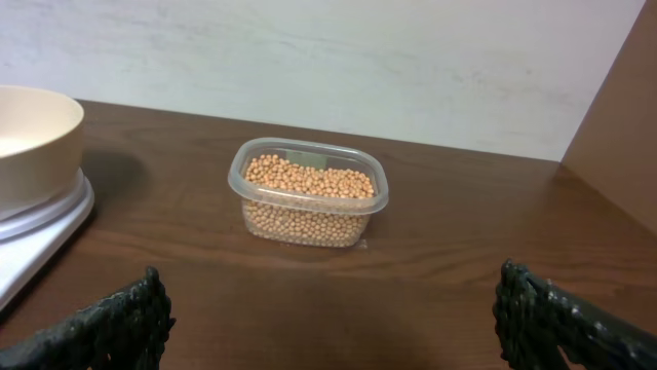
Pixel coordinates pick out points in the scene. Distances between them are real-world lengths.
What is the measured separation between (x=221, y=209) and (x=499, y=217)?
36.9cm

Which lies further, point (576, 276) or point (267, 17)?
point (267, 17)

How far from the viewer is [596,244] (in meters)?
0.440

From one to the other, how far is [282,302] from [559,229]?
399 millimetres

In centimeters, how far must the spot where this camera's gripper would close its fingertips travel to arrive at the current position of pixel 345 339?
19.5

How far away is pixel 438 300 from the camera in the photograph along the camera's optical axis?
316 millimetres

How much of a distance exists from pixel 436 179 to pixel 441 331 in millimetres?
284

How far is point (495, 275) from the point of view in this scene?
35.7 centimetres

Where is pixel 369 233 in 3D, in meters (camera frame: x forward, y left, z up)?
(0.385, -0.050, -0.058)

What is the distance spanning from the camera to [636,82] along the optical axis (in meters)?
0.540

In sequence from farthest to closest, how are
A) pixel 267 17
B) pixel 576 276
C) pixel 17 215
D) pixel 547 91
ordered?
pixel 547 91 > pixel 267 17 > pixel 576 276 > pixel 17 215

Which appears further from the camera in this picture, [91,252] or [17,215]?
[91,252]

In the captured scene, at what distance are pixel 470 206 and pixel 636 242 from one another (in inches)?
9.20

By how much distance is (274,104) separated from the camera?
0.586 metres

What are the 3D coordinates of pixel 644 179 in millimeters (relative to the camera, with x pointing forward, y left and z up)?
(511, -493, 6)

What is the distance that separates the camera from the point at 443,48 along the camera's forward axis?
1.815 ft

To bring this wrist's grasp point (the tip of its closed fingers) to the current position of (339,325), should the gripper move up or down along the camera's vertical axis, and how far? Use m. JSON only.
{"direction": "down", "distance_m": 0.083}

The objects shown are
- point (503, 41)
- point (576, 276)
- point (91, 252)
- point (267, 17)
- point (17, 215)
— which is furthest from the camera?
point (503, 41)

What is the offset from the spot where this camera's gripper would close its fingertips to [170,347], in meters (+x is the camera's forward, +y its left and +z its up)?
(0.145, 0.112, -0.085)

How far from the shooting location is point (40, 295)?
0.850 feet

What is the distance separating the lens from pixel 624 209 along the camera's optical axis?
21.03 inches

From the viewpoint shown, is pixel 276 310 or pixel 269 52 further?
pixel 269 52

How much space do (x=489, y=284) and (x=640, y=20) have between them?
550mm

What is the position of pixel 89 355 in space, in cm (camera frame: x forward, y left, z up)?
(6.8, 4.9, -3.5)

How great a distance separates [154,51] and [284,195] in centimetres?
40.0

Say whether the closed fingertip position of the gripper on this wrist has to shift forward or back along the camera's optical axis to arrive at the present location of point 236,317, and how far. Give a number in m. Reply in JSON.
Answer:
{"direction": "forward", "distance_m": 0.175}

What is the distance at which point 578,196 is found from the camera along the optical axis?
552 millimetres
